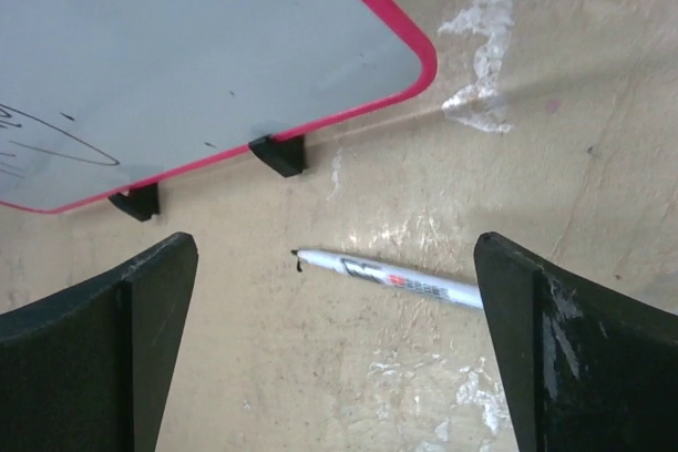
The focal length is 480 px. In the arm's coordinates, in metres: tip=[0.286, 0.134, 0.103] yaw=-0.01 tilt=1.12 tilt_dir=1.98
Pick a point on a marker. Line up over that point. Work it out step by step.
Marker: at (399, 277)
Going straight down, the gripper lands at: (456, 274)
Offset right in the picture ≈ -0.029 m
Offset up in the picture ≈ -0.002 m
Picture right, in the arm's axes = (cos(yaw), sin(yaw)) = (cos(-0.01), sin(-0.01)) = (1.000, -0.010)
Picture up, in the arm's axes = (-sin(yaw), cos(yaw)) = (0.010, 1.000)
Move = offset right * picture right + offset up * picture up = -0.029 * (1.000, -0.010) + (-0.002) * (0.010, 1.000) = (-0.029, -0.002) m
Target = tip + move = (0.286, 0.134) + (-0.029, -0.002) = (0.257, 0.132) m
Length of the move = sqrt((-0.029)^2 + (-0.002)^2) = 0.029 m
Lined up already (within 0.02 m)? 0.029 >= 0.02, so no
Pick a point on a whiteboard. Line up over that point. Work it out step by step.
Whiteboard: at (92, 50)
Going straight down, the gripper lands at: (456, 274)
Offset right in the picture ≈ -0.094 m
Offset up in the picture ≈ 0.088 m
Picture right, in the arm's axes = (cos(yaw), sin(yaw)) = (cos(-0.01), sin(-0.01)) = (1.000, -0.010)
Picture up, in the arm's axes = (-sin(yaw), cos(yaw)) = (0.010, 1.000)
Move = offset right * picture right + offset up * picture up = -0.094 * (1.000, -0.010) + 0.088 * (0.010, 1.000) = (-0.093, 0.089) m
Target = tip + move = (0.286, 0.134) + (-0.093, 0.089) = (0.193, 0.223) m
Length of the move = sqrt((-0.093)^2 + 0.089^2) = 0.129 m
Lined up already (within 0.02 m)? 0.129 >= 0.02, so no
